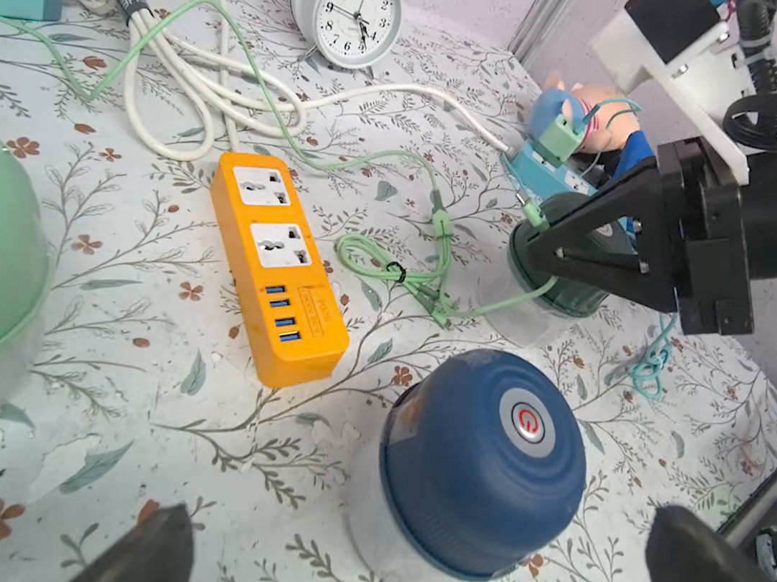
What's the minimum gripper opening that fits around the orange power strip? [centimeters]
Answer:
5.2 cm
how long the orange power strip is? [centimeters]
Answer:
15.5 cm
